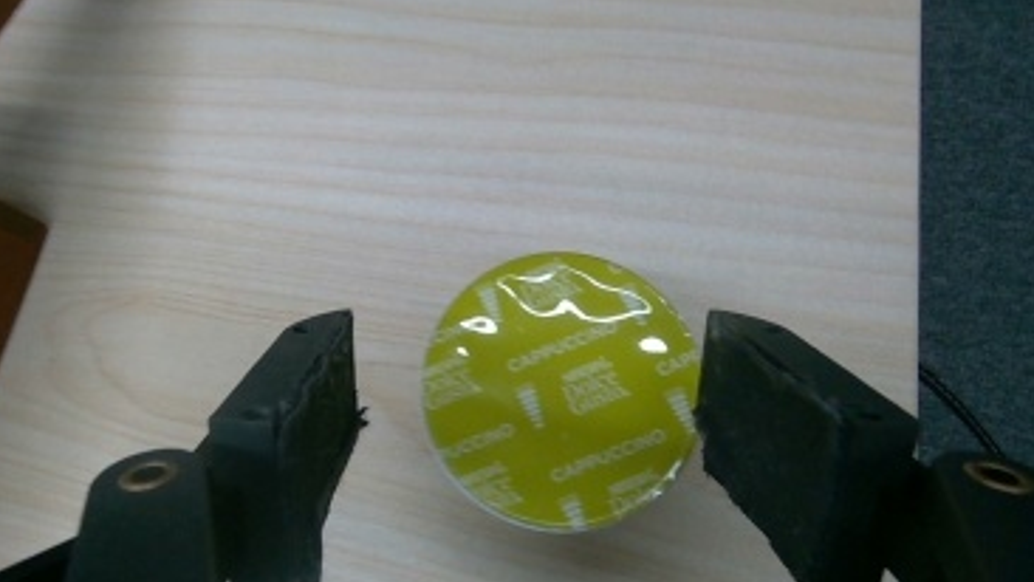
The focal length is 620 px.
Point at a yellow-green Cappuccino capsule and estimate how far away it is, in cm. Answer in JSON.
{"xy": [563, 354], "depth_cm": 11.8}
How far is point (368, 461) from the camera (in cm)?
15.3
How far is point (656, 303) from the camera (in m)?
0.12
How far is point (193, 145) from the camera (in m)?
0.18
